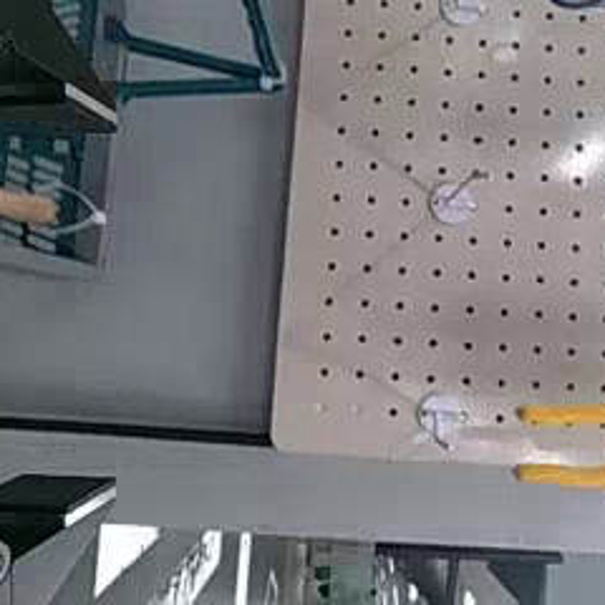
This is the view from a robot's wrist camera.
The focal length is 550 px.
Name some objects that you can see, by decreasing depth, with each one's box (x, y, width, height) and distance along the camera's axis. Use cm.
white pegboard hook: [429, 169, 60, 55]; 45.5 cm
white pegboard hook: [413, 393, 58, 58]; 44.3 cm

